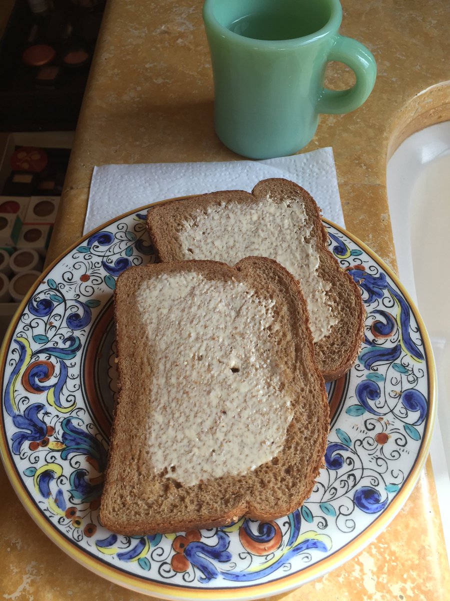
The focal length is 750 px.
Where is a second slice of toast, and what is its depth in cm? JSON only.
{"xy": [276, 240], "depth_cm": 37.5}
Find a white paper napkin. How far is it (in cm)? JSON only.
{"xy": [208, 178], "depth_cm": 42.7}
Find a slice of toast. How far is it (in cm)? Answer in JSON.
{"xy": [213, 396], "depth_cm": 32.3}
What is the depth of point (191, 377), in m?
0.33
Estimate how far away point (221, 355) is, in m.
0.33
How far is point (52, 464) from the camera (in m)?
0.31
